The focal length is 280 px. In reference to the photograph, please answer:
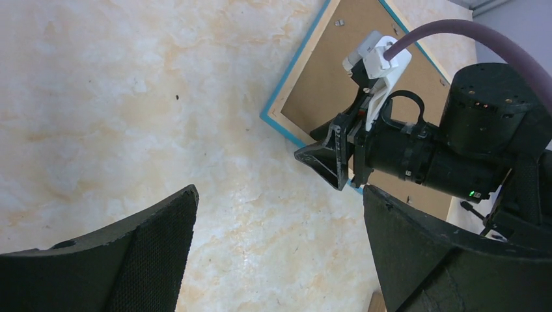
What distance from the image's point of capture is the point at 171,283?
11.2 centimetres

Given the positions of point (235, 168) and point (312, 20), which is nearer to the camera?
point (235, 168)

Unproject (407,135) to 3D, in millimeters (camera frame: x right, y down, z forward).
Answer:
(121, -20, 269)

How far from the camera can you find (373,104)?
259 millimetres

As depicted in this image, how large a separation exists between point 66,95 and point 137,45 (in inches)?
3.43

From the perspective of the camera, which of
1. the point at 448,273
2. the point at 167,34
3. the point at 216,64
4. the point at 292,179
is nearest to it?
the point at 448,273

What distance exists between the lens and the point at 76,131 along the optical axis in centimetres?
27.0

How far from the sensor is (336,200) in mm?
432

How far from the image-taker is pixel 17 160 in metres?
0.25

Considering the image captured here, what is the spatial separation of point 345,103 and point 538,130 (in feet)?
0.89

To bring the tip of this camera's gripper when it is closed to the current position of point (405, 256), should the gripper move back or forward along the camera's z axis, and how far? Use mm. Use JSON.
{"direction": "back", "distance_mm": 51}

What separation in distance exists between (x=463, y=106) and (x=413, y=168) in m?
0.08

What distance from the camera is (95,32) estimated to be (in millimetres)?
284

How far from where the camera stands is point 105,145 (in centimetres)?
28.2

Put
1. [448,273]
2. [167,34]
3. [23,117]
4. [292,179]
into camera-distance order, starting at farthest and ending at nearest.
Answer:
[292,179] > [167,34] > [23,117] > [448,273]

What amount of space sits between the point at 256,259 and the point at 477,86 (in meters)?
0.30

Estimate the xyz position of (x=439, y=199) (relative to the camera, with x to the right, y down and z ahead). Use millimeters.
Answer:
(318, 88, 558)

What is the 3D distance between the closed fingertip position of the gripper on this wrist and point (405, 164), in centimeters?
16.8

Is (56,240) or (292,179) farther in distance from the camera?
(292,179)

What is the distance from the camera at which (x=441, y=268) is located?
0.250 ft

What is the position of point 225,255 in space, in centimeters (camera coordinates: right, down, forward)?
(-6.6, 11.9, 33.8)

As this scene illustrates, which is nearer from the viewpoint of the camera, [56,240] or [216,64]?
[56,240]

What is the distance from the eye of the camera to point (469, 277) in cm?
6.5

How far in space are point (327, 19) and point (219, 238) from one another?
359 millimetres

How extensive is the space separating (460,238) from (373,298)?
0.44 meters

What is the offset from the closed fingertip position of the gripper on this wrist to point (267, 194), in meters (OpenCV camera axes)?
(-0.017, 0.031, 0.223)

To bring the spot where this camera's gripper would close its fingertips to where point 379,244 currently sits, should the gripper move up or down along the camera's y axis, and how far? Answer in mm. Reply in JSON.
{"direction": "down", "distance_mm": 19}
